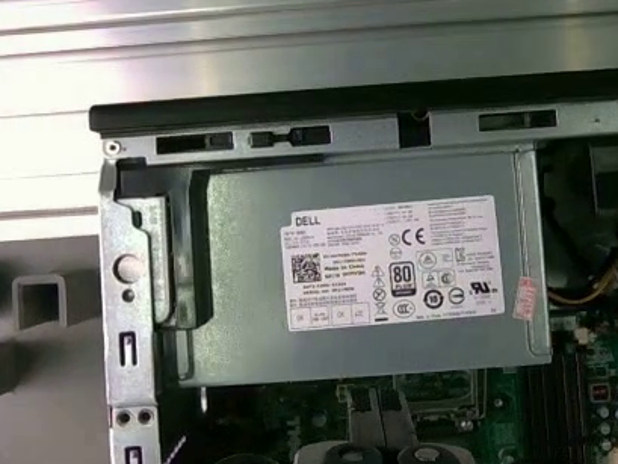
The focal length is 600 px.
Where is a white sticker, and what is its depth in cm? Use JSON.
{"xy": [401, 262], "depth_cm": 21.5}
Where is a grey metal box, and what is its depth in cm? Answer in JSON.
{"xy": [245, 345], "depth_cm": 21.4}
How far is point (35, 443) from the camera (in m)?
0.365
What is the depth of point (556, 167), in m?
0.364
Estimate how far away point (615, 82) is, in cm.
20.6
